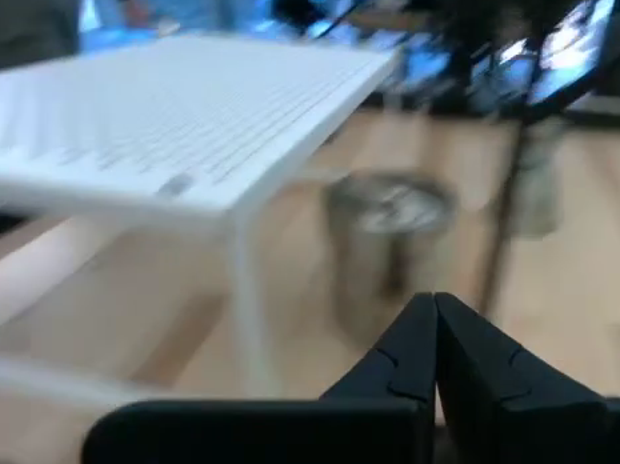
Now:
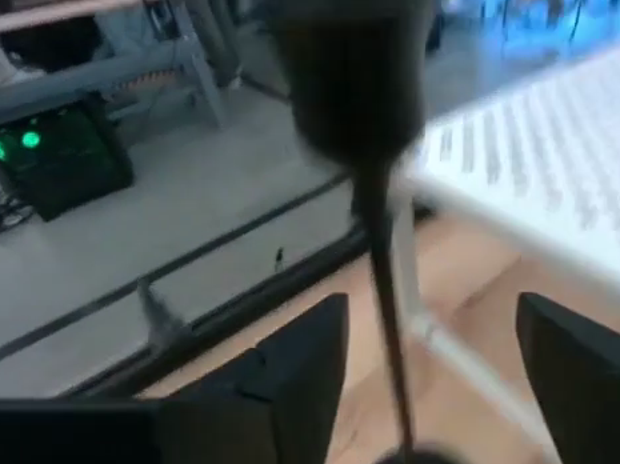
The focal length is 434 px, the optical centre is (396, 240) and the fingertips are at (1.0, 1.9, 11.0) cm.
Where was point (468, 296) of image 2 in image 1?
[21, 311]
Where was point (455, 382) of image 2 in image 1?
out of view
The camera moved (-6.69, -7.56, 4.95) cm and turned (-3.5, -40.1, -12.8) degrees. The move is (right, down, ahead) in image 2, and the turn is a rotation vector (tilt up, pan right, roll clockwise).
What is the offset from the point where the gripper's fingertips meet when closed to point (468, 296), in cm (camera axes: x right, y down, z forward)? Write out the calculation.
Match in image 1: (21, 311)
Lens distortion: small
With the camera's turn undone = (21, 311) rotated by (3.5, 40.1, 12.8) degrees = (387, 235)
Shift in x = 387 − 468 = -81 px
Pixels from centre = 387 − 396 = -9 px
Depth = (focal length × move right − pixels from centre × move ahead) ÷ shift = (434 × (-6.69) − (-9) × 4.95) ÷ (-81) = (-2903.46 − (-44.55)) ÷ (-81) = -2858.91 ÷ (-81) = 35.3 cm
Right of the camera = (x − centre x) × depth ÷ focal length = (468 − 396) × 35.3 ÷ 434 = 5.9 cm
Down from the camera = (y − centre y) × depth ÷ focal length = (296 − 240) × 35.3 ÷ 434 = 4.6 cm
From the fingertips = (right, down, depth) − fingertips = (5.9, 4.6, 35.3) − (1.0, 1.9, 11.0) = (4.9, 2.7, 24.3) cm
If I closed now, would that point be between the fingertips? no
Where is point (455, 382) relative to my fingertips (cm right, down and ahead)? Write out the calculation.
Match in image 1: out of view, so can't triangulate
Depth by eye ≈ 29.3 cm
Right of the camera = (x − centre x) × depth ÷ focal length = (455 − 396) × 29.3 ÷ 434 = 4.0 cm
Down from the camera = (y − centre y) × depth ÷ focal length = (382 − 240) × 29.3 ÷ 434 = 9.6 cm
From the fingertips = (right, down, depth) − fingertips = (4.0, 9.6, 29.3) − (1.0, 1.9, 11.0) = (3.0, 7.7, 18.3) cm
If I closed now, would that point be between the fingertips? no
